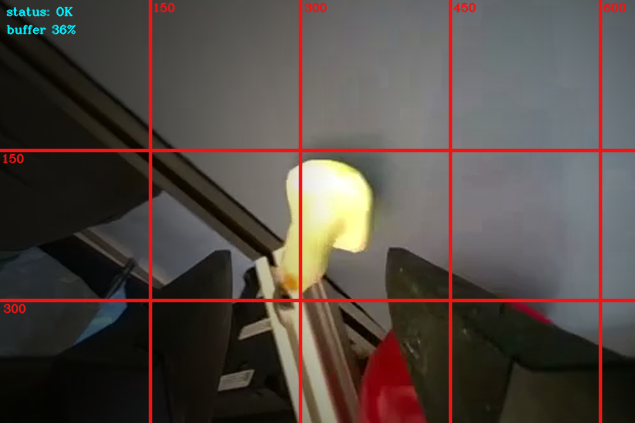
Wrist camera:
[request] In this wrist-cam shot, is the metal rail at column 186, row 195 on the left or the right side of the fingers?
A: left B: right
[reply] A
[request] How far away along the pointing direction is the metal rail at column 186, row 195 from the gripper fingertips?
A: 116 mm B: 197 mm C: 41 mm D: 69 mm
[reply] C
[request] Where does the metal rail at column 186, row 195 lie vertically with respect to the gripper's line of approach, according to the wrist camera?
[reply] up 4 mm
